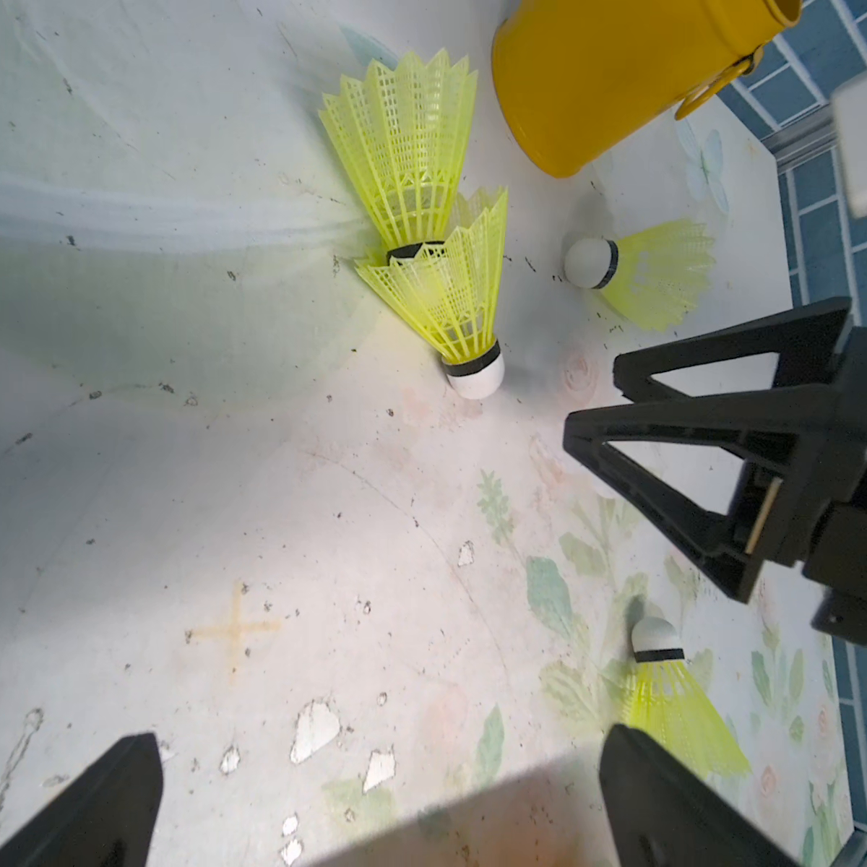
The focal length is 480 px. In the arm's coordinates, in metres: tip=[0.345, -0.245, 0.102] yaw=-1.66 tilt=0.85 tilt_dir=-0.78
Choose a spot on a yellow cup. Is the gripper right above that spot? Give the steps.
Yellow cup: pixel (603, 84)
Where the gripper would land: (228, 655)
Gap right in the picture ≈ 0.161 m
Gap up in the picture ≈ 0.251 m
Picture right, in the arm's axes = (cos(yaw), sin(yaw)) = (cos(-1.66), sin(-1.66)) = (-0.089, -0.996)
Picture up, in the arm's axes = (-sin(yaw), cos(yaw)) = (0.996, -0.089)
Move = gap right × picture right + gap up × picture up = 0.161 × (-0.089, -0.996) + 0.251 × (0.996, -0.089) = (0.236, -0.183) m
Target = tip + move = (0.345, -0.245) + (0.236, -0.183) = (0.581, -0.428) m
Length of the move = √(0.236² + (-0.183)²) = 0.299 m
Lined up (within 0.02 m)? 0.299 ≥ 0.02, so no
